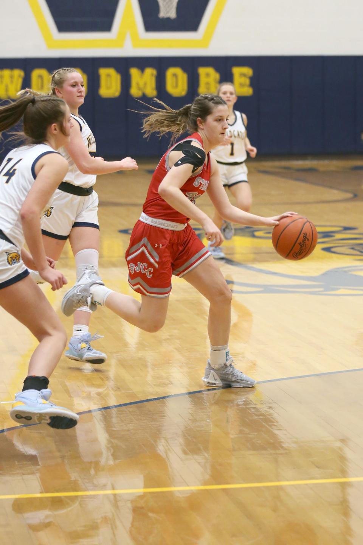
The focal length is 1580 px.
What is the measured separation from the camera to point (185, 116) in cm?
875

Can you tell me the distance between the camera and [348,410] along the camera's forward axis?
8.09 meters

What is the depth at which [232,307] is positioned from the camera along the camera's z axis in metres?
12.5

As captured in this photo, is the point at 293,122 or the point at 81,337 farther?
the point at 293,122

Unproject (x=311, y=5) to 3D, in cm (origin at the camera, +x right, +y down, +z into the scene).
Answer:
(265, -546, 3231)

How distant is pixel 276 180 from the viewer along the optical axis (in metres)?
29.0

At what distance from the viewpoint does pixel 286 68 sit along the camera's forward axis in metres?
32.7

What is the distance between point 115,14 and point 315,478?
83.3ft

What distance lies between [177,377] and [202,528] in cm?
354

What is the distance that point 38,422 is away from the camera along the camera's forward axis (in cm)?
677

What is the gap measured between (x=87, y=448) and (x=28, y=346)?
3410mm

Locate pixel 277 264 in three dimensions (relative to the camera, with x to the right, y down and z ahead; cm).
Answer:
(94, -8, 1558)

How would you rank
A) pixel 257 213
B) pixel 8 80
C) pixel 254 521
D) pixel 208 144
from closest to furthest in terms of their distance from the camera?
pixel 254 521 → pixel 208 144 → pixel 257 213 → pixel 8 80

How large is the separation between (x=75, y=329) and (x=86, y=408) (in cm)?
183

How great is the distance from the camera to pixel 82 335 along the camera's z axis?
32.6 ft

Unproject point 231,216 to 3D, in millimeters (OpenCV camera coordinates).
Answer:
(282, -316, 8891)

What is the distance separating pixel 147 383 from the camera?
9023mm

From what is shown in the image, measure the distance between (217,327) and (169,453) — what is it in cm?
180

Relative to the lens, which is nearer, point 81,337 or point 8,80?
point 81,337

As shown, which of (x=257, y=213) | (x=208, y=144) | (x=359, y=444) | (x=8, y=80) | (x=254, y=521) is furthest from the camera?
(x=8, y=80)

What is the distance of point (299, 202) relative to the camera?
23672 millimetres

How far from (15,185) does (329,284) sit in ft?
23.5

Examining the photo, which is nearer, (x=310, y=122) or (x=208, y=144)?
(x=208, y=144)
